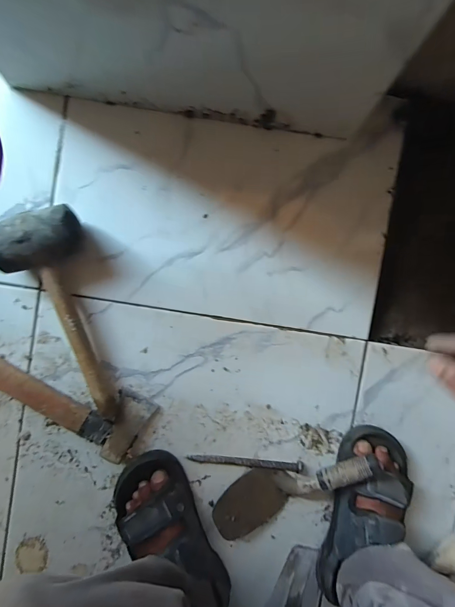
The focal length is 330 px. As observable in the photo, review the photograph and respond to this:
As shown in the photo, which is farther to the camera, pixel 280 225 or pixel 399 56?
pixel 280 225

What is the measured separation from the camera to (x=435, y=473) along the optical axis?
1.780 feet

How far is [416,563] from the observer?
340 millimetres

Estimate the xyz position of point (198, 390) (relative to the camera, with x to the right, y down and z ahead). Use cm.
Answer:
(-4.4, 13.3, 50.3)

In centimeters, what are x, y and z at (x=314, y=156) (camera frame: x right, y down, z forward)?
(13.0, -22.0, 49.4)

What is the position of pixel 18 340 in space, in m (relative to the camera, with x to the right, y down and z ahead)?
(-0.305, 0.055, 0.483)

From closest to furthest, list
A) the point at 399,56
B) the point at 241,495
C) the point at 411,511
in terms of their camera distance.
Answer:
the point at 399,56 → the point at 241,495 → the point at 411,511

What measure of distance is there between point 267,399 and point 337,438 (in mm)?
128

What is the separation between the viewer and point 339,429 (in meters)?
0.521

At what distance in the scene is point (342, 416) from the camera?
52.2 centimetres

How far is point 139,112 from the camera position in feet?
1.561

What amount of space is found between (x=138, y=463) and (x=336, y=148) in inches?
21.64

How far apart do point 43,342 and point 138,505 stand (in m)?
0.274

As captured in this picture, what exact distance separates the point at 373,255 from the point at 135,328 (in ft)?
1.235

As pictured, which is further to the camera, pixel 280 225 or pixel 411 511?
pixel 411 511

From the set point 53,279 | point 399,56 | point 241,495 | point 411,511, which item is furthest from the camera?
point 411,511

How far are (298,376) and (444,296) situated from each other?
274mm

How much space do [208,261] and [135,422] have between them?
0.260 meters

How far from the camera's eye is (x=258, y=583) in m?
0.531

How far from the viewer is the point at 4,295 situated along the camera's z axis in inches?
18.55

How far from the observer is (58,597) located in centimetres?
21.6

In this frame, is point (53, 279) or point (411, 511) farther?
point (411, 511)

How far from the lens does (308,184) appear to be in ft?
1.627
